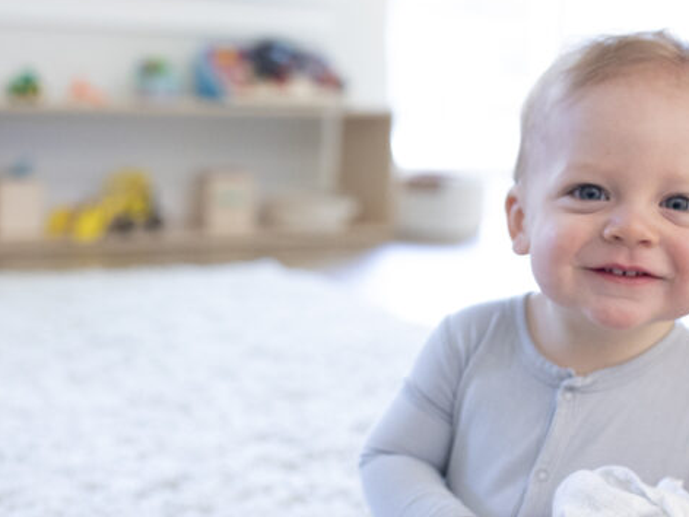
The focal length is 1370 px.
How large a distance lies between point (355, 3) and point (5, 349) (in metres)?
2.28

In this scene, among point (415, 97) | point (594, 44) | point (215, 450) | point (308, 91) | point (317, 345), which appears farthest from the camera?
point (415, 97)

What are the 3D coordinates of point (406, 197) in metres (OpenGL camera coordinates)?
(0.19, 0.18, -4.16)

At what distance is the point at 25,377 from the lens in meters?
2.05

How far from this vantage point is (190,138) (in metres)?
4.01

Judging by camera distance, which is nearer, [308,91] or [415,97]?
[308,91]

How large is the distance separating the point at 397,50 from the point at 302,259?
144 cm

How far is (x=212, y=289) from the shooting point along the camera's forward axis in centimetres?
285

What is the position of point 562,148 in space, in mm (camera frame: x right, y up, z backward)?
(137, 69, -865)

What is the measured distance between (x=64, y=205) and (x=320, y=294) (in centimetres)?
122

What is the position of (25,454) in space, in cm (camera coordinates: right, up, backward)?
(-39, -24, -166)

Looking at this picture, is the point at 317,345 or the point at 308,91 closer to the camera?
the point at 317,345

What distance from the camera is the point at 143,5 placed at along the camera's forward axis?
3.89m

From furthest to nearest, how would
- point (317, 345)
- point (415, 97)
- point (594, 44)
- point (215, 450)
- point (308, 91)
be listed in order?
point (415, 97) → point (308, 91) → point (317, 345) → point (215, 450) → point (594, 44)

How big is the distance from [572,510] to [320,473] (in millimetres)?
895

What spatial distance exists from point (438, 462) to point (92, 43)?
10.0 feet

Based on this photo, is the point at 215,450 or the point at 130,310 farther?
the point at 130,310

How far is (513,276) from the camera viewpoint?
340 centimetres

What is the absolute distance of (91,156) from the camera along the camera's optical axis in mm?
3865

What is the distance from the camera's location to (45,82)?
12.5 ft

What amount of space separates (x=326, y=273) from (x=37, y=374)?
50.9 inches

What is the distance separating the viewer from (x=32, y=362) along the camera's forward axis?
215cm

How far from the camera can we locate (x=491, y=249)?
387 centimetres
